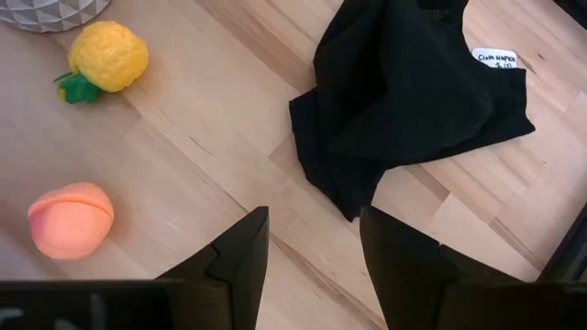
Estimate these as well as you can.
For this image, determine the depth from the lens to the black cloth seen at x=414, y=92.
roughly 21.4 centimetres
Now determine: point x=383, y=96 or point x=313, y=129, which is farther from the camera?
point x=313, y=129
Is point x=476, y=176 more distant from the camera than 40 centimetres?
nope
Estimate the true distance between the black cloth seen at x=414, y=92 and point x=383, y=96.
roughly 2.3 centimetres
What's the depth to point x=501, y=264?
roughly 28.0 centimetres
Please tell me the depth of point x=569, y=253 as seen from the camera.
roughly 28.5 centimetres
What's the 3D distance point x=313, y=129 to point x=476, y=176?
roughly 17.0 centimetres
